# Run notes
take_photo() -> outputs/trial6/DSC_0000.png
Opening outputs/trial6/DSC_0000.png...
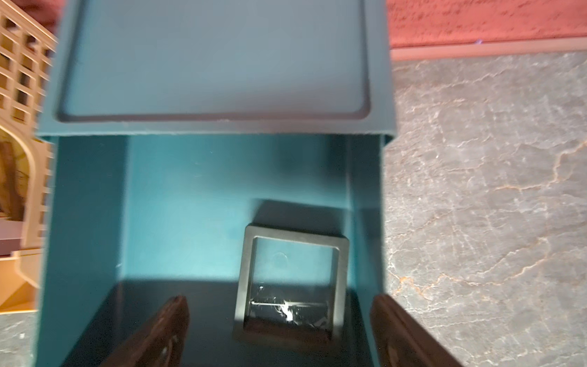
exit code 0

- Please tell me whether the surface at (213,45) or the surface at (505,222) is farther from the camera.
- The surface at (505,222)
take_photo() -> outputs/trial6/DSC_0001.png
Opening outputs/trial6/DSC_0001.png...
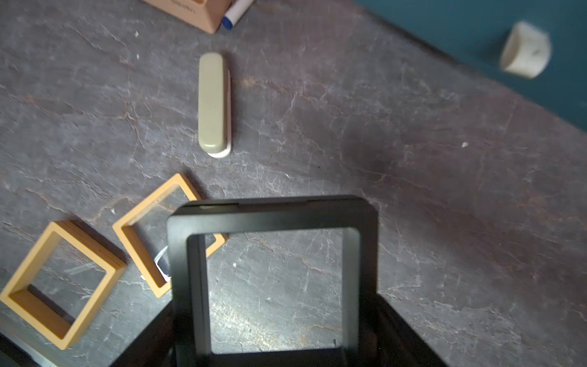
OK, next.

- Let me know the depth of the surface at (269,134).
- 0.283 meters
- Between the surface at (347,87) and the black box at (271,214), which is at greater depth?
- The surface at (347,87)
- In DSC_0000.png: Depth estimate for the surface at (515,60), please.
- 0.371 meters
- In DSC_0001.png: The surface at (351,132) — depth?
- 0.290 meters
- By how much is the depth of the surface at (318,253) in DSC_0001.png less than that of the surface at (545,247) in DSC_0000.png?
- 0.054 meters
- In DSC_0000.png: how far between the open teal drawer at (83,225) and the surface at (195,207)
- 0.069 meters
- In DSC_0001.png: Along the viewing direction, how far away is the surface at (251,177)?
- 0.276 meters
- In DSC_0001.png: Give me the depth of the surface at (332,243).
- 0.276 meters
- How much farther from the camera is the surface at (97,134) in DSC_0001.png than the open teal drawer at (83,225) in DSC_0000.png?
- 0.128 meters
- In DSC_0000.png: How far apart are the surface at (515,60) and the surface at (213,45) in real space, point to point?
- 0.460 meters
